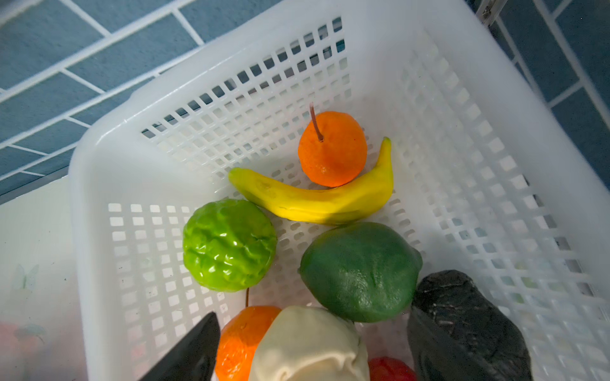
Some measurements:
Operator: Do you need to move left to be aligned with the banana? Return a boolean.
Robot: false
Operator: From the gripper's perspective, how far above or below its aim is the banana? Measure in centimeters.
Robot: 0.3 cm up
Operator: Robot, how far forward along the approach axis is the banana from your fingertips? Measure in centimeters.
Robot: 9.6 cm
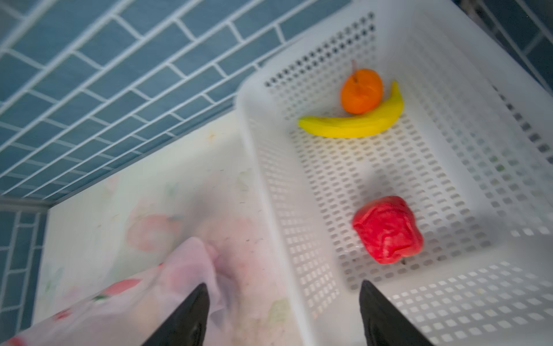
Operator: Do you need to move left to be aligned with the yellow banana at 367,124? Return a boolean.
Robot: false
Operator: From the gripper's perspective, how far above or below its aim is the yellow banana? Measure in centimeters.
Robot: 2.9 cm up
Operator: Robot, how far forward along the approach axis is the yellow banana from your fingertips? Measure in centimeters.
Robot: 21.9 cm
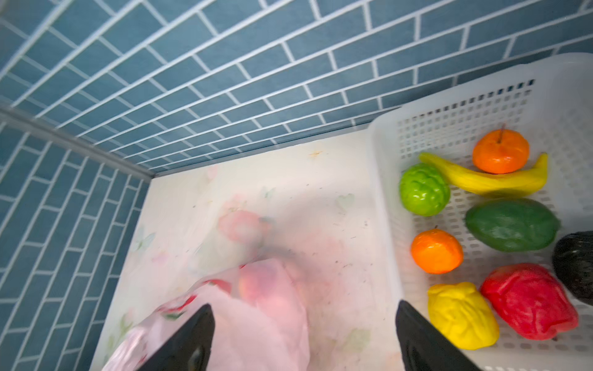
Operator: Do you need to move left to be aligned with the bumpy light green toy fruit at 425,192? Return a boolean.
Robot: false
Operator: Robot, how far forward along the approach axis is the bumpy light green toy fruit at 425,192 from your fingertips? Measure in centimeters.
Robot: 20.2 cm
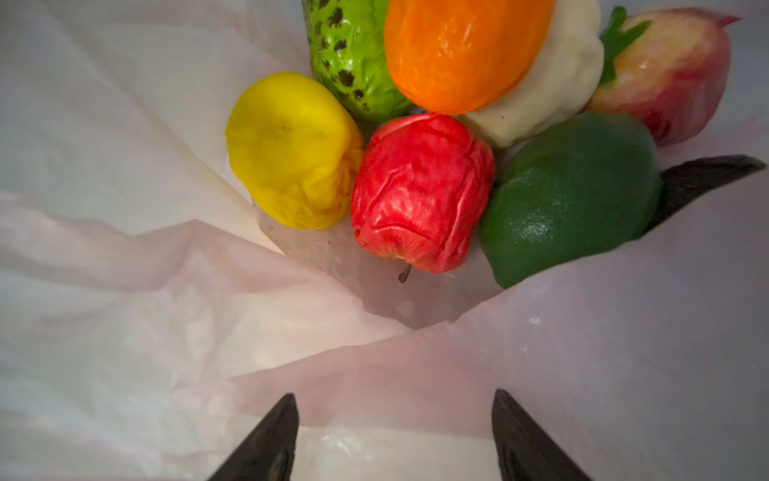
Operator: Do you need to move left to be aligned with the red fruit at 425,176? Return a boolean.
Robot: false
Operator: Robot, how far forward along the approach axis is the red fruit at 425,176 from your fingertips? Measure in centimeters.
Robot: 5.8 cm
